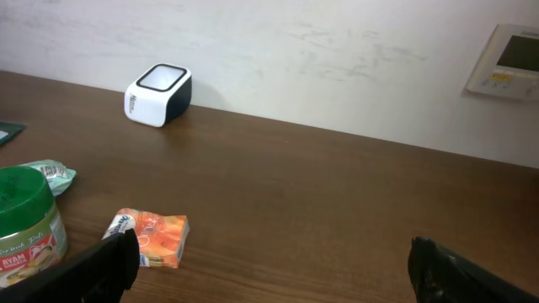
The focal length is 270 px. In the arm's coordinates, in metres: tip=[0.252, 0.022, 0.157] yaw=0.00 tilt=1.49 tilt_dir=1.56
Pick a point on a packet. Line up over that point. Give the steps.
Packet: at (162, 231)
Spot straight below the gripper: below the picture
Error right in the picture ≈ -0.089 m
Error up in the picture ≈ 0.135 m
Picture right, in the arm's axes = (cos(yaw), sin(yaw)) = (cos(0.00), sin(0.00)) = (1.000, 0.000)
Picture up, in the arm's axes = (-sin(yaw), cos(yaw)) = (0.000, 1.000)
Move = error right × picture right + error up × picture up = -0.089 × (1.000, 0.000) + 0.135 × (0.000, 1.000) = (-0.089, 0.135) m
Goal = tip + move = (0.252, 0.022) + (-0.089, 0.135) = (0.163, 0.157) m
Length of the move = √((-0.089)² + 0.135²) = 0.162 m
Lined up before moving (within 0.02 m)? 0.162 ≥ 0.02, so no
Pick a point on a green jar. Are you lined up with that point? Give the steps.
Green jar: at (32, 231)
Spot straight below the gripper: below the picture
Error right in the picture ≈ -0.174 m
Error up in the picture ≈ 0.090 m
Picture right, in the arm's axes = (cos(yaw), sin(yaw)) = (cos(0.00), sin(0.00)) = (1.000, 0.000)
Picture up, in the arm's axes = (-sin(yaw), cos(yaw)) = (0.000, 1.000)
Move = error right × picture right + error up × picture up = -0.174 × (1.000, 0.000) + 0.090 × (0.000, 1.000) = (-0.174, 0.090) m
Goal = tip + move = (0.252, 0.022) + (-0.174, 0.090) = (0.078, 0.112) m
Length of the move = √((-0.174)² + 0.090²) = 0.196 m
Lined up (within 0.02 m)? 0.196 ≥ 0.02, so no
